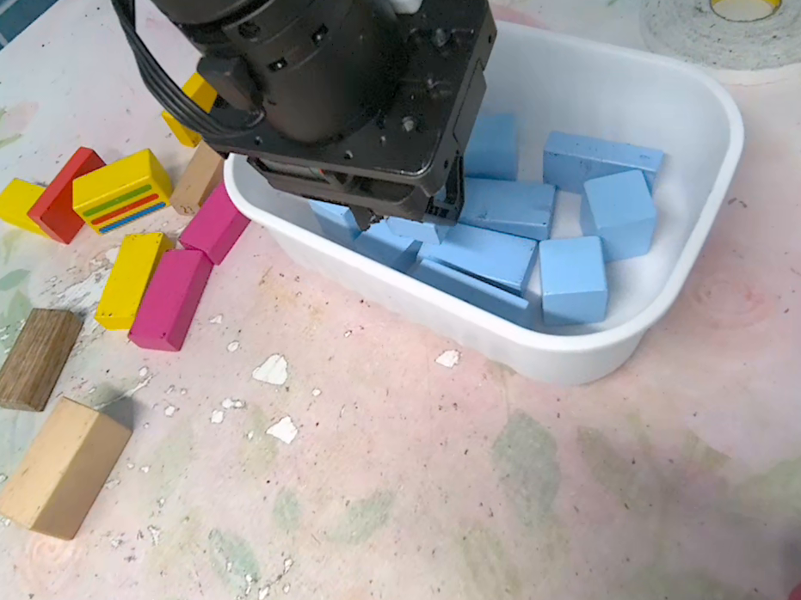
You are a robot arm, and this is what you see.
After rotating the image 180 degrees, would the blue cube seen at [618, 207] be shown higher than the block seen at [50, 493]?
no
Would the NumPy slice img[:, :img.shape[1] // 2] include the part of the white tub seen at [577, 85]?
no
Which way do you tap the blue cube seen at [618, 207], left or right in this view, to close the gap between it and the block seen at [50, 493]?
left
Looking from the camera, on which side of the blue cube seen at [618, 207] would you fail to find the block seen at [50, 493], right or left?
right
